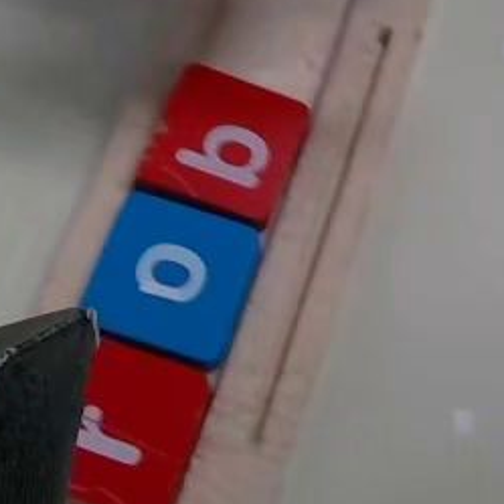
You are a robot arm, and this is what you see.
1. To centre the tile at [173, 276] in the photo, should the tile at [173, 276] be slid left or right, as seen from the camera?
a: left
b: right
b
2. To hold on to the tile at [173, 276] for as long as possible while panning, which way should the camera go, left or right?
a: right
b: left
b
